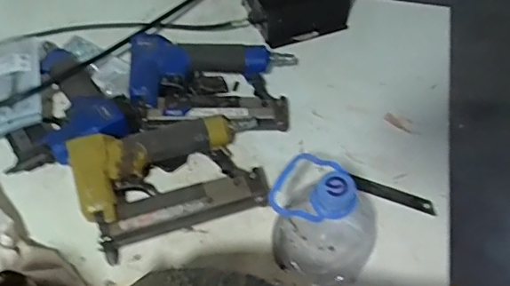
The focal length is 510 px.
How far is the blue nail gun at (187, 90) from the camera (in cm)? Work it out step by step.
Endpoints: (129, 81), (286, 98)
Actual size: about 19.7 cm
Size in the image = sqrt((286 - 129)^2 + (98 - 81)^2) = 158 px
Depth = focal length * actual size / size in the image = 510 * 19.7 / 158 = 63.6 cm
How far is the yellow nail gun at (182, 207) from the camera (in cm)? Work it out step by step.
Endpoints: (77, 190), (237, 127)
Actual size: about 18.4 cm
Size in the image = sqrt((237 - 77)^2 + (190 - 127)^2) = 172 px
Depth = focal length * actual size / size in the image = 510 * 18.4 / 172 = 54.6 cm
